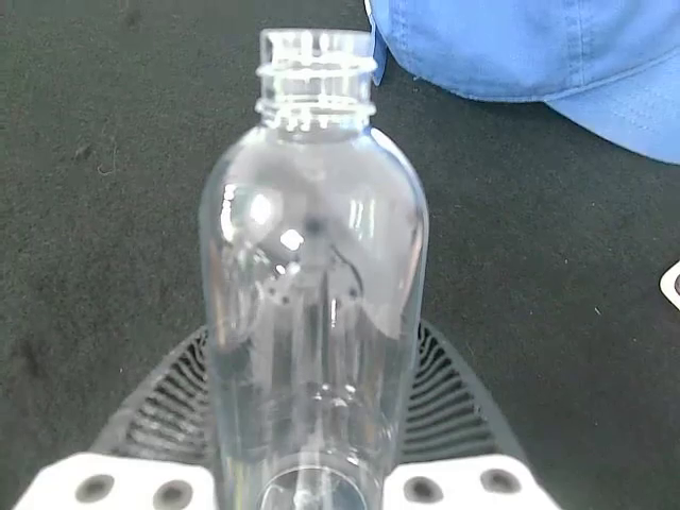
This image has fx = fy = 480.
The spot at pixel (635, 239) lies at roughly 0.231 meters from the camera.
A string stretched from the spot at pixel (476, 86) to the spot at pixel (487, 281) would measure 0.101 meters.
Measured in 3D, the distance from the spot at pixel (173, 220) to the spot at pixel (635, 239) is 0.237 meters.
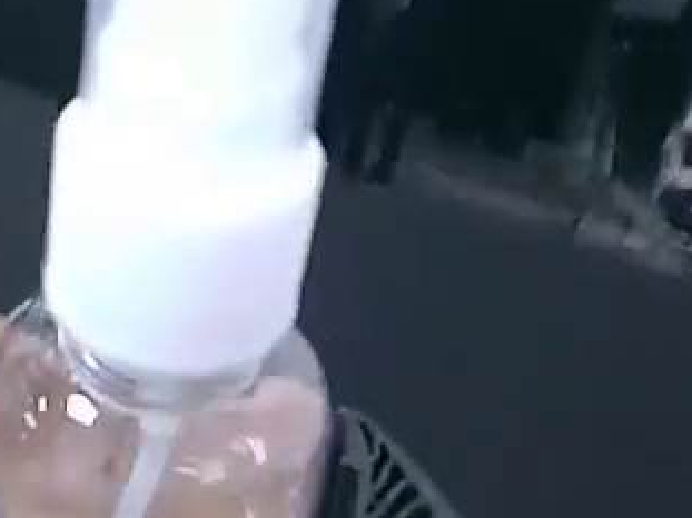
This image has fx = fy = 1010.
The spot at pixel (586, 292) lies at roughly 0.412 meters from the camera.
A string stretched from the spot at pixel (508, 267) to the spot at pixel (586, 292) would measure 0.031 meters.
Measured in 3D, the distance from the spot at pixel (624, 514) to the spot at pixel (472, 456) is 0.050 meters.
